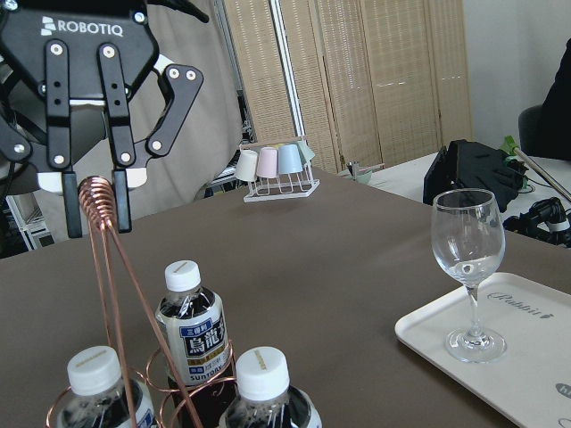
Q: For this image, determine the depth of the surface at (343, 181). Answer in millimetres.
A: approximately 1326 millimetres
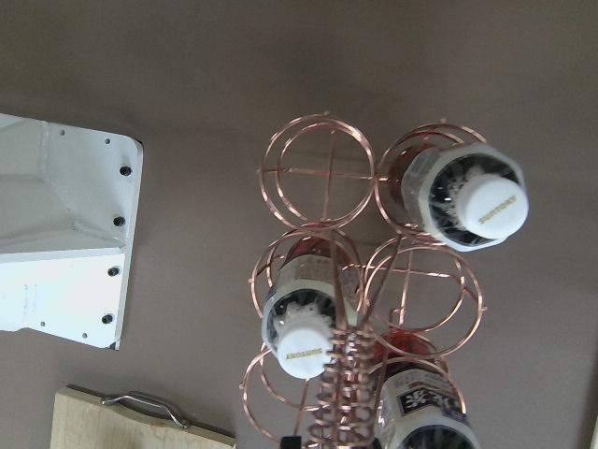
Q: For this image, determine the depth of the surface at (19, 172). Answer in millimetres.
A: approximately 513 millimetres
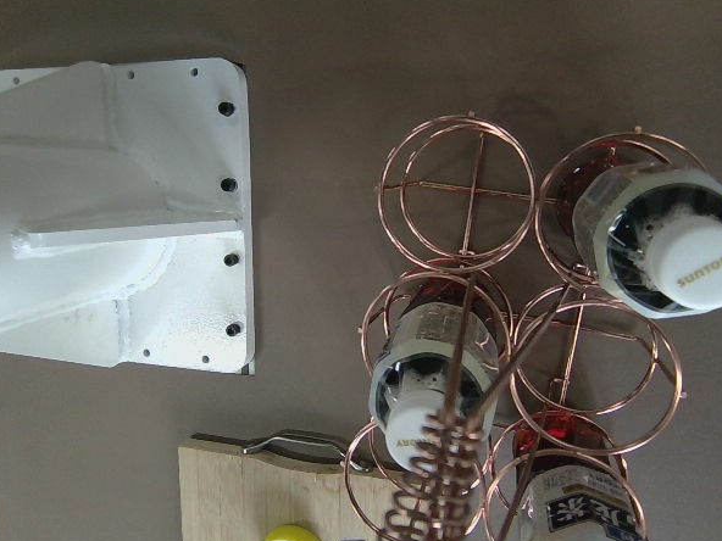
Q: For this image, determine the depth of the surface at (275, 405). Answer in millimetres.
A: approximately 500 millimetres
